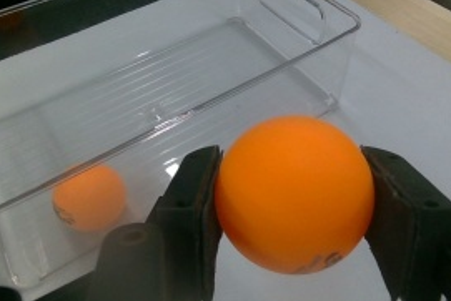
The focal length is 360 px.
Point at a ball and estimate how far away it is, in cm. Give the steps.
Position in the image: (89, 197)
Edges: (61, 217), (123, 186)
Apparent size = √((123 − 61)² + (217 − 186)²) = 69 px
Real size ≈ 3.8 cm
Distance = focal length × real size ÷ apparent size = 360 × 3.8 ÷ 69 = 19.8 cm
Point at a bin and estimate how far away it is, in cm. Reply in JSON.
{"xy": [305, 5], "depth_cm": 26.7}
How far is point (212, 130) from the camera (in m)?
0.209
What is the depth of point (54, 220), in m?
0.211
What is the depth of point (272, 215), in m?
0.077
